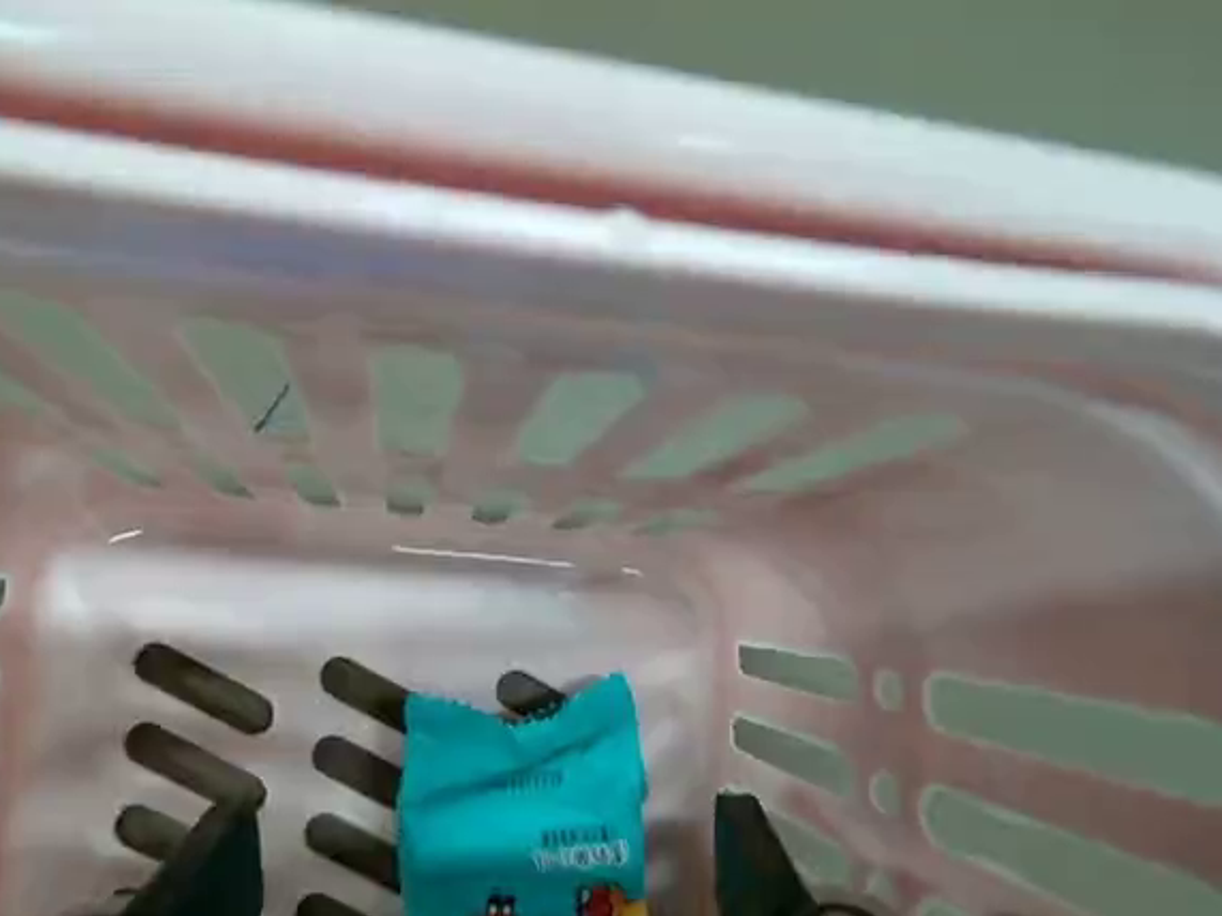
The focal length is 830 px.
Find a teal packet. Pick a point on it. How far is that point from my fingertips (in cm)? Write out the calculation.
Where the fingertips would meet: pixel (494, 807), depth ≈ 15.6 cm
Teal packet: pixel (523, 852), depth ≈ 16.5 cm
Ahead = object depth - fingertip depth = 16.5 - 15.6 = 0.9 cm
Right of the fingertips ≈ 0.5 cm
Down from the fingertips ≈ 1.2 cm
Total distance = √(ahead² + right² + down²) = √(0.9² + 0.5² + 1.2²) = 1.6 cm
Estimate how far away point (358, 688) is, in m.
0.195
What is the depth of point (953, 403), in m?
0.074
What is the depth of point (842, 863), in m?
0.137
